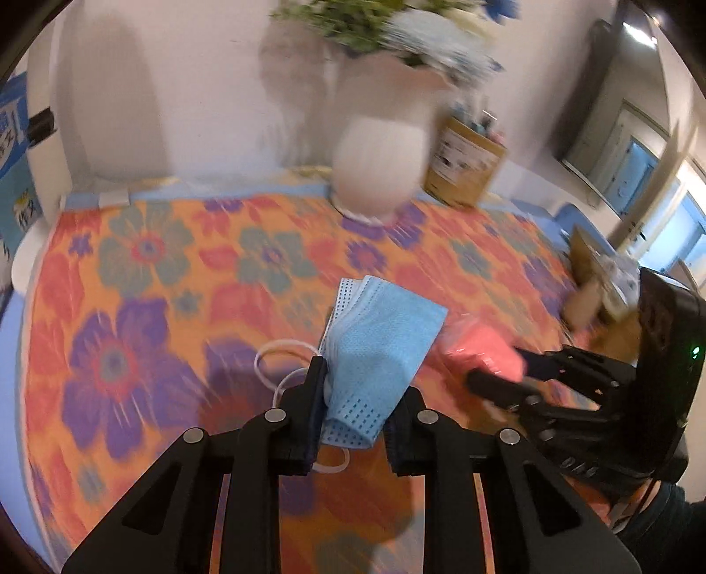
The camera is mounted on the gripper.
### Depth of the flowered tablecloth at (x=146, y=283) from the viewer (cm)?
approx. 16 centimetres

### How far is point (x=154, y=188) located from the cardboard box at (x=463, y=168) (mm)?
approx. 380 millimetres

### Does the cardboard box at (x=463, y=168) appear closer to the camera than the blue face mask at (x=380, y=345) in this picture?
no

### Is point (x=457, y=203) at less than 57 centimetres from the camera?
yes

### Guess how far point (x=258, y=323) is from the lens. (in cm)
approx. 17 centimetres

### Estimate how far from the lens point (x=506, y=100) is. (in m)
approx. 0.31 metres

